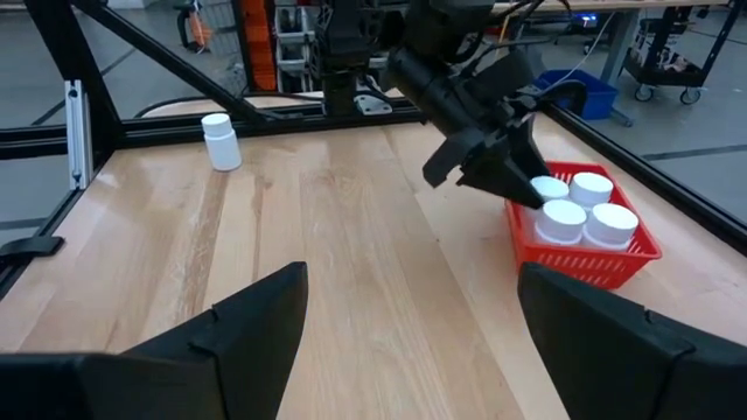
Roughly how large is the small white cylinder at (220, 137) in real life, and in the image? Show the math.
True size ~ 7.9 cm
Edge pixels: (214, 113), (228, 171)
Size in the image = sqrt((228 - 214)**2 + (171 - 113)**2) = 60 px
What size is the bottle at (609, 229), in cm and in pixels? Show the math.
True size ~ 4.1 cm
Edge pixels: (603, 249), (617, 206)
Size in the image = sqrt((617 - 603)**2 + (249 - 206)**2) = 45 px
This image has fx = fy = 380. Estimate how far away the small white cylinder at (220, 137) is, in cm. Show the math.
Depth = focal length * true size / size in the image = 380 * 7.9 / 60 = 50.0 cm
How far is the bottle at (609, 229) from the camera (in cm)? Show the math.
Depth = focal length * true size / size in the image = 380 * 4.1 / 45 = 34.6 cm
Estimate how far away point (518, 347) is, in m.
0.303
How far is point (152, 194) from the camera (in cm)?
48.3
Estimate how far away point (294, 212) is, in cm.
44.9
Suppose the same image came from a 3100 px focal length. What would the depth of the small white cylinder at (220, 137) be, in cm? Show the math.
Depth = focal length * true size / size in the image = 3100 * 7.9 / 60 = 408.2 cm
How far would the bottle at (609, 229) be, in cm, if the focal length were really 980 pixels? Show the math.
Depth = focal length * true size / size in the image = 980 * 4.1 / 45 = 89.3 cm
